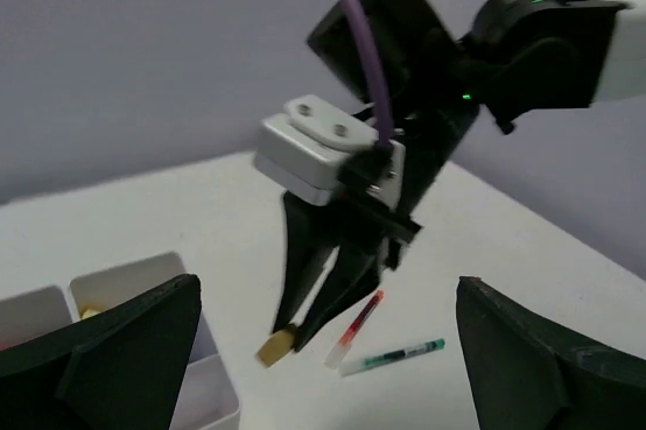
[request] how far ahead of the gripper tips is the red pen located at (342,346) along its axis
[reply] Looks like 15.8 cm.
[request] For alignment with the red pen located at (342,346), what lateral step should the arm take?
[reply] Maybe 0.4 cm right.
